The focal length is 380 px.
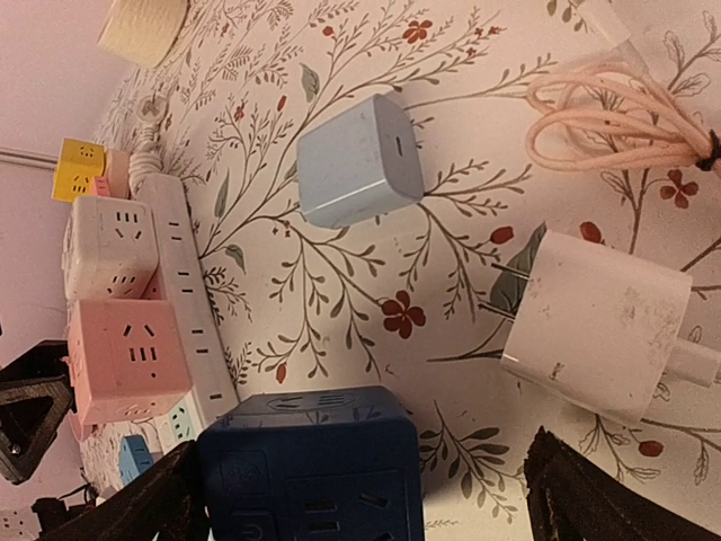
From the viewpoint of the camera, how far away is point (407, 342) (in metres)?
0.15

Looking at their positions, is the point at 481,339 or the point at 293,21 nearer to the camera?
the point at 481,339

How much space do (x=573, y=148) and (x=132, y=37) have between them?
0.45 metres

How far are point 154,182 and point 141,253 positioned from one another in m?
0.07

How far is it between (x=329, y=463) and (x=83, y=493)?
2.985ft

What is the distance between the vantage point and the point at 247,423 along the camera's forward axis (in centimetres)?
9.0

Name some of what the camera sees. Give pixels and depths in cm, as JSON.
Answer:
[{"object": "power strip", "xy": [185, 282], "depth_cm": 23.0}, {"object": "blue cube", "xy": [310, 469], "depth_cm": 8.3}]

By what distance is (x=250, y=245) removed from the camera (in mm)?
214

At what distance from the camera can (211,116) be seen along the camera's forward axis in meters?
0.27

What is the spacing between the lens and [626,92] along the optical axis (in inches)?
3.78

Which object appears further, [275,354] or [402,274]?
[275,354]

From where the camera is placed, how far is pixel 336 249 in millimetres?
172

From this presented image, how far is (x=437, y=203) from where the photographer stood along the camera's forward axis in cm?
14.1

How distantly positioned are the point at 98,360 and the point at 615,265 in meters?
0.22

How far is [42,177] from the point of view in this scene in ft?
2.31

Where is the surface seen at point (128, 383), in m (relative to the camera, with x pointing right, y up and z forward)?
(-0.119, -0.059, 0.166)

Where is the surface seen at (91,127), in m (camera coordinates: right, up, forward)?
(-0.584, 0.303, 0.649)

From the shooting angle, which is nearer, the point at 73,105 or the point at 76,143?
the point at 76,143
